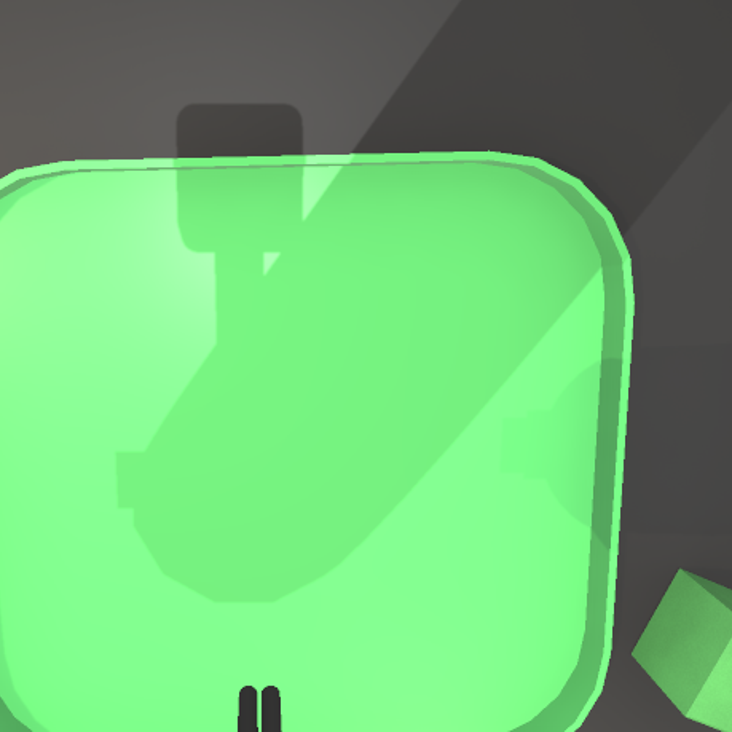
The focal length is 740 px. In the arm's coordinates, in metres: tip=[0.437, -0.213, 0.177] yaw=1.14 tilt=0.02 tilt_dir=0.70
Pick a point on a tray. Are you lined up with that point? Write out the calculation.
Tray: pixel (281, 442)
Spot straight below the gripper: (253, 442)
Error right in the image ≈ 0.011 m
Error up in the image ≈ 0.000 m
Image right, in the arm's axes = (cos(yaw), sin(yaw)) = (cos(1.14), sin(1.14)) = (0.418, 0.909)
Image up, in the arm's axes = (-sin(yaw), cos(yaw)) = (-0.909, 0.418)
Move = error right × image right + error up × image up = 0.011 × (0.418, 0.909) + 0.000 × (-0.909, 0.418) = (0.005, 0.010) m
Goal = tip + move = (0.437, -0.213) + (0.005, 0.010) = (0.442, -0.203) m
Distance to move = √(0.005² + 0.010²) = 0.011 m
Lined up (within 0.02 m)? 0.011 < 0.02, so yes
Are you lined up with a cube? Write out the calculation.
Cube: pixel (715, 654)
Spot straight below the gripper: (253, 442)
Error right in the image ≈ 0.173 m
Error up in the image ≈ -0.073 m
Image right, in the arm's axes = (cos(yaw), sin(yaw)) = (cos(1.14), sin(1.14)) = (0.418, 0.909)
Image up, in the arm's axes = (-sin(yaw), cos(yaw)) = (-0.909, 0.418)
Move = error right × image right + error up × image up = 0.173 × (0.418, 0.909) + (-0.073) × (-0.909, 0.418) = (0.139, 0.127) m
Goal = tip + move = (0.437, -0.213) + (0.139, 0.127) = (0.576, -0.086) m
Distance to move = √(0.139² + 0.127²) = 0.188 m
Lined up (within 0.02 m)? 0.188 ≥ 0.02, so no
